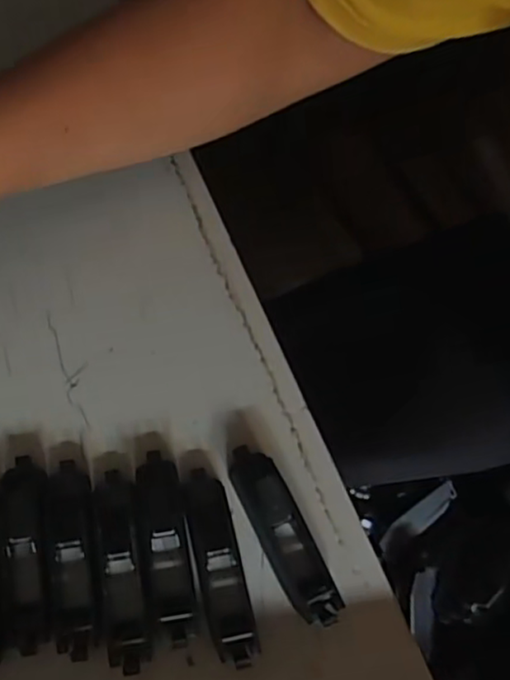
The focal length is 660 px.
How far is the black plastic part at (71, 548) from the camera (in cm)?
25.8
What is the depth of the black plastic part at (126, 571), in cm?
25.6
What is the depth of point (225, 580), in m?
0.252
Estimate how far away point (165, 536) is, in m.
0.256
